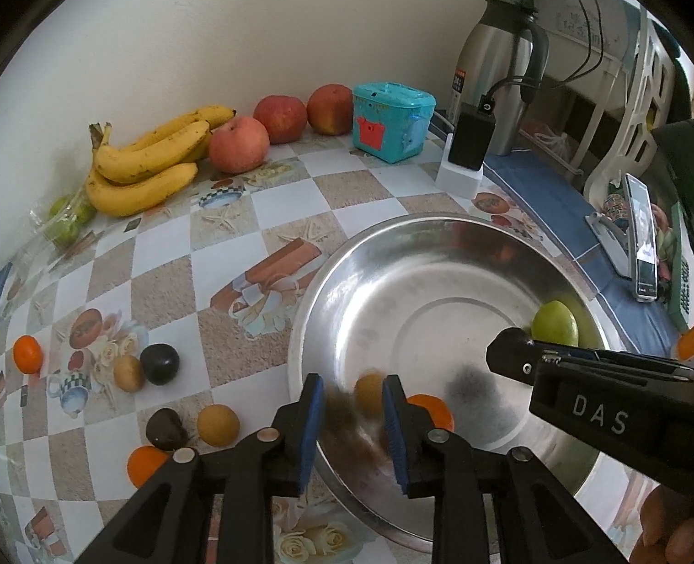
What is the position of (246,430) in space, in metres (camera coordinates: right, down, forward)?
(-0.062, 0.089, 0.146)

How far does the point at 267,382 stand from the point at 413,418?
0.358 feet

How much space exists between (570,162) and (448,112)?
28.7cm

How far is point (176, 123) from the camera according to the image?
272 mm

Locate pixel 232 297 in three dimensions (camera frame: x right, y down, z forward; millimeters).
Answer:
(-87, 11, 200)

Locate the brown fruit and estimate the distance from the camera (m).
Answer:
(368, 393), 0.162 m

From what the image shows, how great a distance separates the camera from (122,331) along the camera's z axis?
0.179 m

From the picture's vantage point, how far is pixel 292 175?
0.294m

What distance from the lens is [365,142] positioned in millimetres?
318

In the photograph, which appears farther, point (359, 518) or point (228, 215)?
point (228, 215)

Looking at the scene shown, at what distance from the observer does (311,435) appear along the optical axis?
0.265ft

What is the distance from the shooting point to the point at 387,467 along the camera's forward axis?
0.134m

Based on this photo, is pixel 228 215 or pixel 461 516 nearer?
pixel 461 516

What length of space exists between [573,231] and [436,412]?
1.049 feet

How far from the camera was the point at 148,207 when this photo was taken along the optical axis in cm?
26.6

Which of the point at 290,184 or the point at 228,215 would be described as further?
the point at 290,184

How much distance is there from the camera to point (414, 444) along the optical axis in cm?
7.4

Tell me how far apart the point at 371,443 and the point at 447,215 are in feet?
0.583
